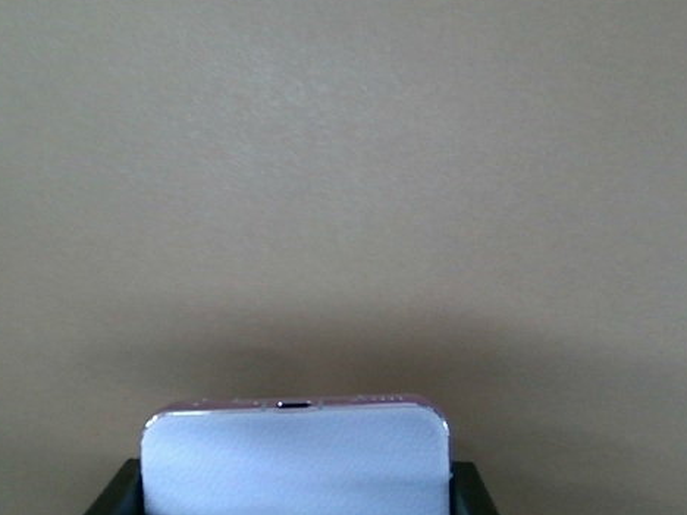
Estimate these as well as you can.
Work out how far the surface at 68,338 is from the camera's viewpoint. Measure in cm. 19.8 centimetres, roughly.
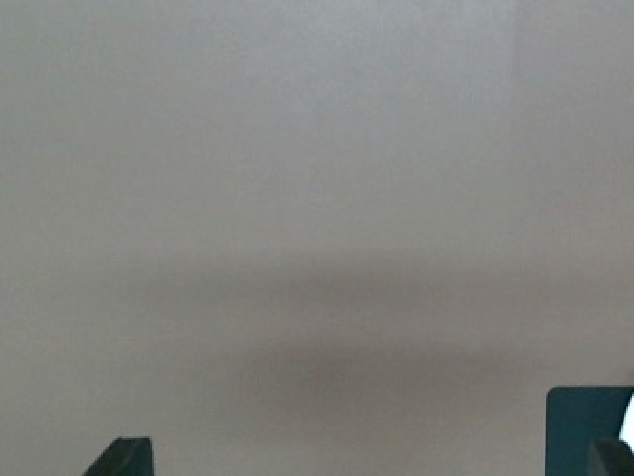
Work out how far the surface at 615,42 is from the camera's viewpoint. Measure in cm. 58.8 centimetres, roughly.
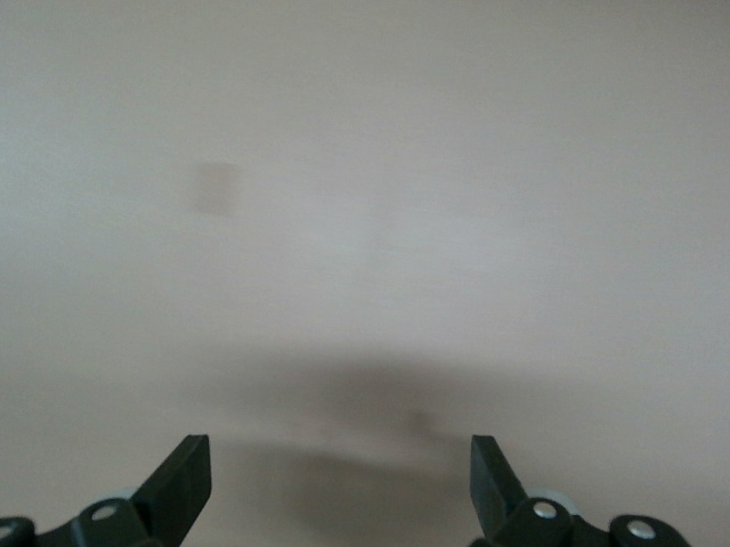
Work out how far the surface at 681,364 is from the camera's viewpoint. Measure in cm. 21.8 centimetres, roughly.
